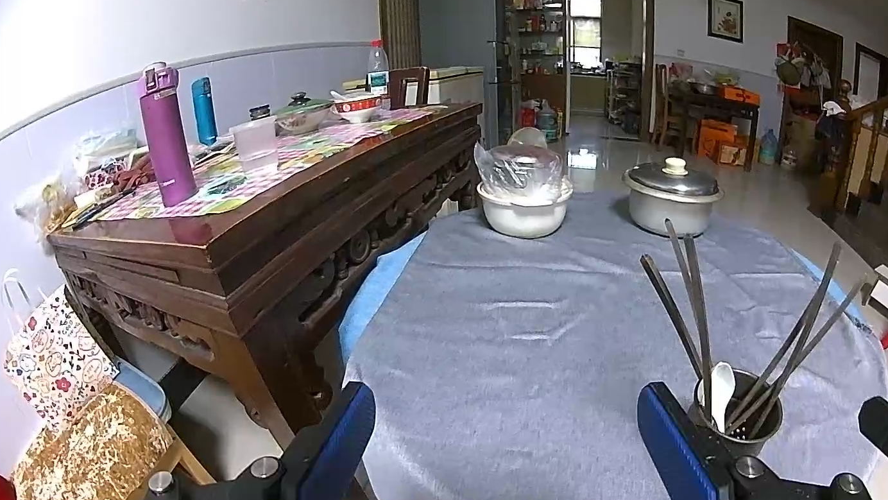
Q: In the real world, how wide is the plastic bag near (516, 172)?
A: approximately 14.8 centimetres
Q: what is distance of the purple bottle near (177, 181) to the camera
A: approximately 41.5 centimetres
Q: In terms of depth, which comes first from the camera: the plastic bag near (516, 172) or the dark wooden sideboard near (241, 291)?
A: the dark wooden sideboard
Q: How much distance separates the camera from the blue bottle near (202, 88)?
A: approximately 78.4 centimetres
